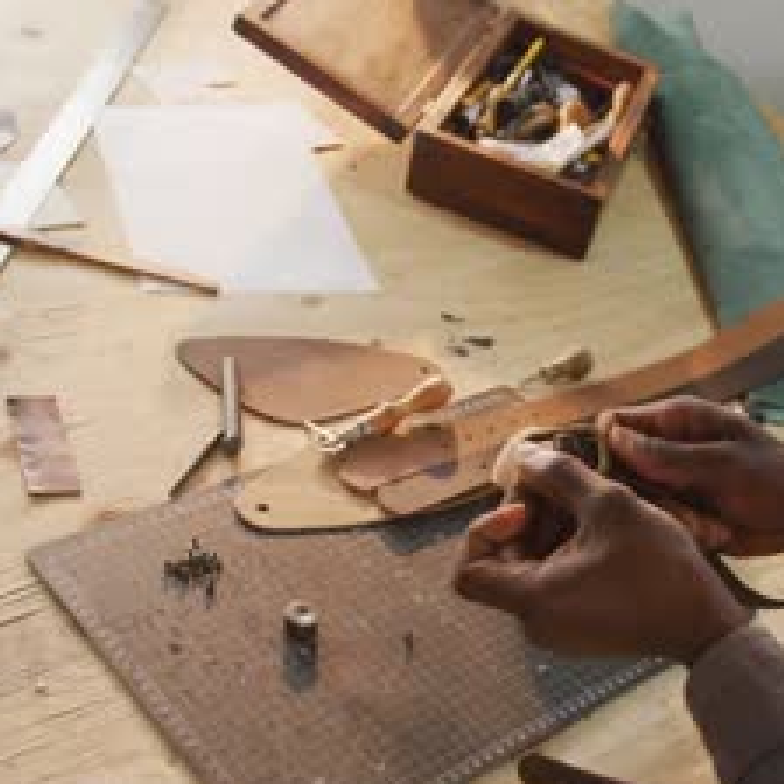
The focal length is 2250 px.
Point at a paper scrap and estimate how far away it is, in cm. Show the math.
Pixel: (232, 197)
Endpoints: (99, 124), (376, 278)
Span in pixels = √((376 - 99)² + (278 - 124)²) = 317 px
Physical span ≈ 20.3 cm
Depth = focal length · physical span / span in pixels = 2250 · 20.3 / 317 = 144.1 cm
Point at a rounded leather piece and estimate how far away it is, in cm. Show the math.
Pixel: (306, 376)
Endpoints: (183, 365), (439, 372)
Span in pixels = √((439 - 183)² + (372 - 365)²) = 256 px
Physical span ≈ 14.9 cm
Depth = focal length · physical span / span in pixels = 2250 · 14.9 / 256 = 131.0 cm
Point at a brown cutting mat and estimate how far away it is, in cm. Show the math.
Pixel: (334, 705)
Endpoints: (33, 565), (551, 733)
Span in pixels = √((551 - 33)² + (733 - 565)²) = 545 px
Physical span ≈ 27.7 cm
Depth = focal length · physical span / span in pixels = 2250 · 27.7 / 545 = 114.4 cm
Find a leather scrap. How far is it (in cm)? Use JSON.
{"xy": [677, 376], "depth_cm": 141.4}
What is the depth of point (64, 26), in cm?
155.8
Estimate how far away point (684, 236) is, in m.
1.577
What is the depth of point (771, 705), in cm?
103.2
